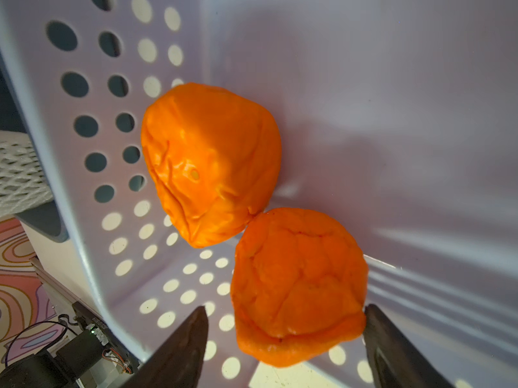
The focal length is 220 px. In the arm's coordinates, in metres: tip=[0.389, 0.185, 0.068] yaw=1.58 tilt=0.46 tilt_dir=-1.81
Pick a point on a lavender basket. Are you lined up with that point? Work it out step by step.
Lavender basket: pixel (458, 134)
Where the gripper would land: (289, 317)
Gap right in the picture ≈ 0.054 m
Gap up in the picture ≈ 0.072 m
Picture right, in the arm's axes = (cos(yaw), sin(yaw)) = (cos(1.58), sin(1.58)) = (-0.009, 1.000)
Picture up, in the arm's axes = (-sin(yaw), cos(yaw)) = (-1.000, -0.009)
Move = gap right × picture right + gap up × picture up = 0.054 × (-0.009, 1.000) + 0.072 × (-1.000, -0.009) = (-0.072, 0.053) m
Target = tip + move = (0.389, 0.185) + (-0.072, 0.053) = (0.317, 0.238) m
Distance to move = √((-0.072)² + 0.053²) = 0.089 m
Lined up (within 0.02 m)? 0.089 ≥ 0.02, so no
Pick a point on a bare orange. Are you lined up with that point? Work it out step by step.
Bare orange: pixel (297, 285)
Where the gripper would land: (289, 317)
Gap right in the picture ≈ 0.003 m
Gap up in the picture ≈ 0.018 m
Picture right, in the arm's axes = (cos(yaw), sin(yaw)) = (cos(1.58), sin(1.58)) = (-0.009, 1.000)
Picture up, in the arm's axes = (-sin(yaw), cos(yaw)) = (-1.000, -0.009)
Move = gap right × picture right + gap up × picture up = 0.003 × (-0.009, 1.000) + 0.018 × (-1.000, -0.009) = (-0.018, 0.003) m
Target = tip + move = (0.389, 0.185) + (-0.018, 0.003) = (0.371, 0.188) m
Distance to move = √((-0.018)² + 0.003²) = 0.018 m
Lined up (within 0.02 m)? 0.018 < 0.02, so yes
